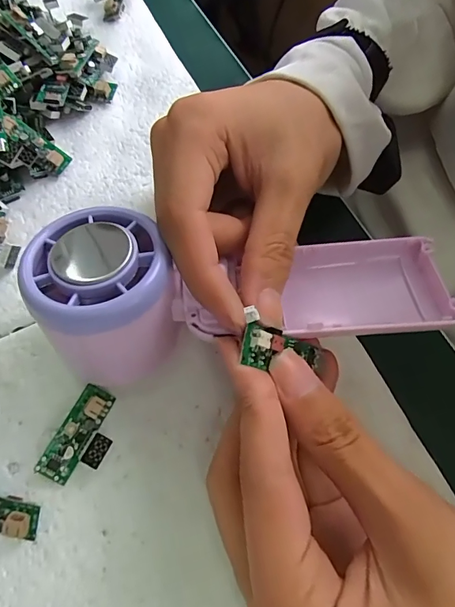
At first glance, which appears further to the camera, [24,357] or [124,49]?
[124,49]

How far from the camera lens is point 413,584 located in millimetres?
125

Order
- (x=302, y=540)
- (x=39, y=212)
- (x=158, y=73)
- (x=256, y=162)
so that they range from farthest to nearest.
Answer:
(x=158, y=73) > (x=39, y=212) > (x=256, y=162) > (x=302, y=540)

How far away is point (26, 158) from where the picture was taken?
8.31 inches

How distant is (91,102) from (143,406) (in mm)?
180

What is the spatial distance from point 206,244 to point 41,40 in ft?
0.574

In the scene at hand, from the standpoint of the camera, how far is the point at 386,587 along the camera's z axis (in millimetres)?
128

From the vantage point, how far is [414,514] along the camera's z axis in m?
0.133

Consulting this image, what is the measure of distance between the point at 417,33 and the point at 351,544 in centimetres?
28.9

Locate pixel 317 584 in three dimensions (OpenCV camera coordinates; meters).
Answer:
(0.023, 0.073, 0.129)

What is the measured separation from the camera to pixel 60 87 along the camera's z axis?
0.749 feet

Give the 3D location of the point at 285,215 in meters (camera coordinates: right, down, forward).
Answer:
(0.023, -0.036, 0.168)

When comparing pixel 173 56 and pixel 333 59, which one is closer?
pixel 333 59

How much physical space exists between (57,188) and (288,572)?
0.661 ft

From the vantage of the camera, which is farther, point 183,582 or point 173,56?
point 173,56

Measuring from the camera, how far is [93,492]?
0.187 m

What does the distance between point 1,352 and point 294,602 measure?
0.506 feet

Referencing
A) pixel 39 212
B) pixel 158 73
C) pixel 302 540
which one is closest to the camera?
pixel 302 540

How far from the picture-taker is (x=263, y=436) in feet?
0.471

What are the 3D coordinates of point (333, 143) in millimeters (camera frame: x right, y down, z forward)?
(48, -74, 189)

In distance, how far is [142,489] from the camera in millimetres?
190

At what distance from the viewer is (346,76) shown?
0.196m

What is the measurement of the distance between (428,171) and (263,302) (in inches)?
9.26
